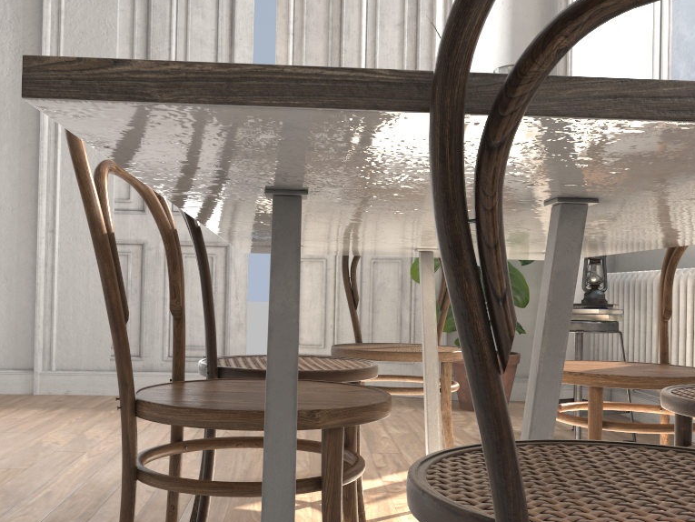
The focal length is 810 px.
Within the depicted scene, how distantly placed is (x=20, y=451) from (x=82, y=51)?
8.55ft

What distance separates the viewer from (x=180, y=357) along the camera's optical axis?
59.6 inches

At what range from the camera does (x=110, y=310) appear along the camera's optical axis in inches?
47.8

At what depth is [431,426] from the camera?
6.81 ft

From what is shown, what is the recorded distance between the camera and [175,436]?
1488 millimetres

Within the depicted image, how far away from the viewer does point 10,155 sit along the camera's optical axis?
15.4 ft

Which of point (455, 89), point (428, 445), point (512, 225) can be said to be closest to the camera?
point (455, 89)

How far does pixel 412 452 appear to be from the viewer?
315 centimetres

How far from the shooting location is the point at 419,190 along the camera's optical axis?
3.27ft

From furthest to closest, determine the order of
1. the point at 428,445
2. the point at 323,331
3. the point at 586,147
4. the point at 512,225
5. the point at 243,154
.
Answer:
1. the point at 323,331
2. the point at 428,445
3. the point at 512,225
4. the point at 243,154
5. the point at 586,147

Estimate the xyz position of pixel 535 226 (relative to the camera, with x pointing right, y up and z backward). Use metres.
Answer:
(0.34, 0.06, -1.48)

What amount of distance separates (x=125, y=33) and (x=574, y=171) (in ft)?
14.5

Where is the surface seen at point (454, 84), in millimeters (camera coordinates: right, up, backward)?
(72, 118, -542)

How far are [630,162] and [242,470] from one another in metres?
2.25

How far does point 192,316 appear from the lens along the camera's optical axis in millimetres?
4745

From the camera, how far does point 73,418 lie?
3.78 m

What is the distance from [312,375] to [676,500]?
1.11m

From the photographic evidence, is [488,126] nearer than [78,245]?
Yes

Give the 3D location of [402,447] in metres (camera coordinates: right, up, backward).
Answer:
(0.22, -0.76, -3.24)

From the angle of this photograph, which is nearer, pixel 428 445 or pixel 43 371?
pixel 428 445

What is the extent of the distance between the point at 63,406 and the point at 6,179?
4.61ft

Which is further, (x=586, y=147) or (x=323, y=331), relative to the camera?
(x=323, y=331)

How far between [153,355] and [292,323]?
12.9 feet
